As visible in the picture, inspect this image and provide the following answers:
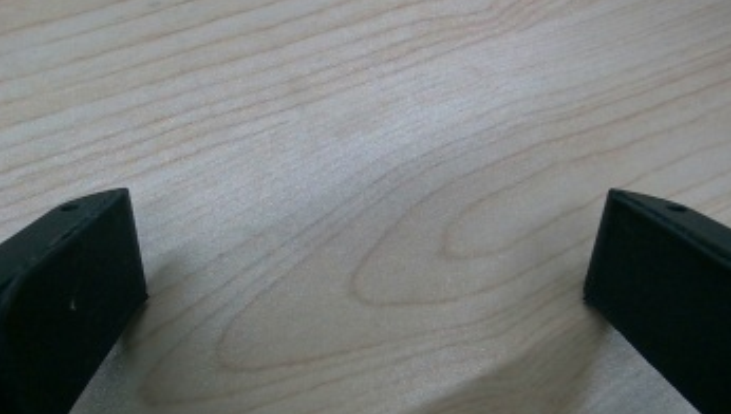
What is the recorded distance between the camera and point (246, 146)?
0.107 m

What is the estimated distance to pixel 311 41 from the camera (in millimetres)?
120

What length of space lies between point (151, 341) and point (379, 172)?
6.2 cm

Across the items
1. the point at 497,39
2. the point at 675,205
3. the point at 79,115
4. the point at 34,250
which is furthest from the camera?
the point at 497,39

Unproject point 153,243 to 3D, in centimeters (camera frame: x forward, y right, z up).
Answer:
(9.7, -4.7, -0.8)

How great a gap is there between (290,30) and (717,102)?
11.4 cm

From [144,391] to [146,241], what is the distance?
0.102 feet

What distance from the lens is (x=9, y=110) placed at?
4.06 inches

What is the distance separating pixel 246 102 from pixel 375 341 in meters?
0.064

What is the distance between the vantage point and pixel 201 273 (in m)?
0.096

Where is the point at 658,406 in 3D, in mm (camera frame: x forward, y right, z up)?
(96, 60, -41)

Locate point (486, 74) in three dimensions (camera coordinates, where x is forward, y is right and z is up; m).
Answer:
(0.122, 0.031, 0.034)

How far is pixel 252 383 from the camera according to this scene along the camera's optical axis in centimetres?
8.9

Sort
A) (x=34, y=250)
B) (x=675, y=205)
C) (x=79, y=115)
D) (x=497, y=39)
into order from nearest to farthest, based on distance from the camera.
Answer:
(x=34, y=250)
(x=675, y=205)
(x=79, y=115)
(x=497, y=39)

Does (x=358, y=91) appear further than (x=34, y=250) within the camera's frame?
Yes

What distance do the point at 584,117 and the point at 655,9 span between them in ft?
0.151

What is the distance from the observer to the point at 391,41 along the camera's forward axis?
0.123m

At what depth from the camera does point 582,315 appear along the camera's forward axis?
0.334 ft

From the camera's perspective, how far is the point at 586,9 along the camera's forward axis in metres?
0.134

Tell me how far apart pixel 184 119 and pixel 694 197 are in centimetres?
12.4

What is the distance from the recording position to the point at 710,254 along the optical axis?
0.217ft

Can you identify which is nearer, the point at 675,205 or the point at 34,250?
the point at 34,250

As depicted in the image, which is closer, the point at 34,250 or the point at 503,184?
the point at 34,250
